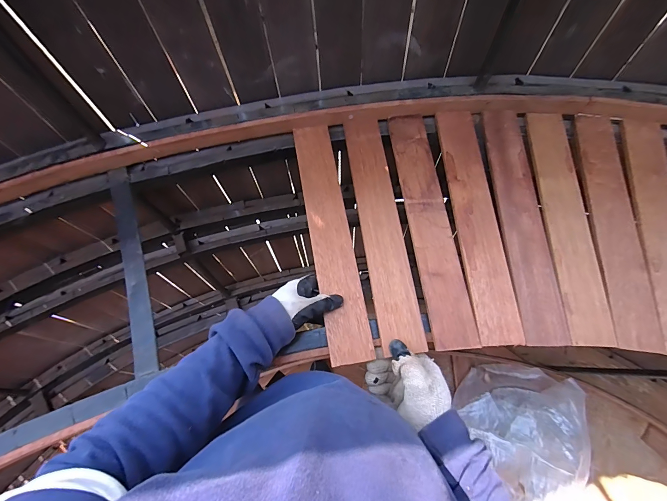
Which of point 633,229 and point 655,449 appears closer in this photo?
point 633,229

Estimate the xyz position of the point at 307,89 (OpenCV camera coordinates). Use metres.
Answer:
(-0.048, -0.295, 0.576)

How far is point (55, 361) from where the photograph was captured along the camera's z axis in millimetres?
954

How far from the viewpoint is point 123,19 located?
16.83 inches

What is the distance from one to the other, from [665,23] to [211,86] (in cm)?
75.4

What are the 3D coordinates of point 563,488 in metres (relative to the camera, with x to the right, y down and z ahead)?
(0.687, 0.709, 0.936)

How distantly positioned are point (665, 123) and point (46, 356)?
1610 mm

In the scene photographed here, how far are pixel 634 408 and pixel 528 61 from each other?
1.384 m

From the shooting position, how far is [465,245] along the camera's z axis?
1.651 ft

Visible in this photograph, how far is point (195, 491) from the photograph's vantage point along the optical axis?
192 mm

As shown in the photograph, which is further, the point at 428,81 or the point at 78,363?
the point at 78,363

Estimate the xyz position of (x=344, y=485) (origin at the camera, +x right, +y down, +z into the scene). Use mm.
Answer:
(8, 171, 228)

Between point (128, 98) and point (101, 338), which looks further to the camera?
point (101, 338)

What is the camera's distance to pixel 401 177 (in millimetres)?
551

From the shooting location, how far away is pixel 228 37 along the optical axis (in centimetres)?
48.6

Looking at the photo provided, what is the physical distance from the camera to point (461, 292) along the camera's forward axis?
47.7 cm

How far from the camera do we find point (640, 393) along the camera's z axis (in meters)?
1.231

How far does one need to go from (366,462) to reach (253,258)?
0.747 meters

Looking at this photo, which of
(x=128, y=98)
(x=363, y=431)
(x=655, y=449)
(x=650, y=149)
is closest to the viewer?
(x=363, y=431)

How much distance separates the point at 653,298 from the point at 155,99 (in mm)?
855

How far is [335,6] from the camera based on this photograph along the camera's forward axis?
48.1 cm

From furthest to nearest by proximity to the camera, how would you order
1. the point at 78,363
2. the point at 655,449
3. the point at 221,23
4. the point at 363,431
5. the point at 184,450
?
1. the point at 655,449
2. the point at 78,363
3. the point at 221,23
4. the point at 184,450
5. the point at 363,431

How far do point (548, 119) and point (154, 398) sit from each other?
75.7cm
